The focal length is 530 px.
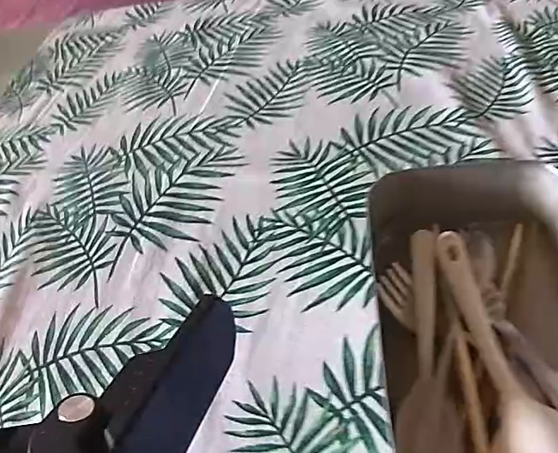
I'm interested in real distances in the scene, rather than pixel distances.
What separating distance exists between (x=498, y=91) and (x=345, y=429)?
1.059 feet

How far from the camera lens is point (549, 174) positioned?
0.921ft

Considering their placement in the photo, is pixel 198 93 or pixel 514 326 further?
pixel 198 93

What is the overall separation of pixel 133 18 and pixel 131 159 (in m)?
0.304

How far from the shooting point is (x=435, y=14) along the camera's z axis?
536 mm

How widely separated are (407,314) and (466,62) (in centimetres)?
29.2

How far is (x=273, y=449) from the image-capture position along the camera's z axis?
263 millimetres

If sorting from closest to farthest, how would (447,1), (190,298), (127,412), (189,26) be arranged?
1. (127,412)
2. (190,298)
3. (447,1)
4. (189,26)

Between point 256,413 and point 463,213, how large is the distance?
0.584 feet

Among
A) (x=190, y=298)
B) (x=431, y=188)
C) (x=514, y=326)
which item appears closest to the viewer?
(x=514, y=326)

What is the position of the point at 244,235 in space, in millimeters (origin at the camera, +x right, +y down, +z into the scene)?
(-24, 7, 366)

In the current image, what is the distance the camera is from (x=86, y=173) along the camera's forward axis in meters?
0.438

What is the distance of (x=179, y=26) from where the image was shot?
607 millimetres

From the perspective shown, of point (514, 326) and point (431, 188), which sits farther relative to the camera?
point (431, 188)

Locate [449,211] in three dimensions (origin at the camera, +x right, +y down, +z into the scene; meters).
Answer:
(0.107, -0.009, 0.320)

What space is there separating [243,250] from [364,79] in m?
0.212

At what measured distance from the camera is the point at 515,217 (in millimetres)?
318

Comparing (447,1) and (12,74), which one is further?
(12,74)

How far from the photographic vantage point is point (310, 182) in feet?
1.269

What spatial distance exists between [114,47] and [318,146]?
13.44 inches

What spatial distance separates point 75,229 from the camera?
401 mm

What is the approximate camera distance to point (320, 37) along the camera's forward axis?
53.2 cm

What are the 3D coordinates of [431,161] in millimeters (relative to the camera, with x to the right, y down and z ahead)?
(113, -48, 377)
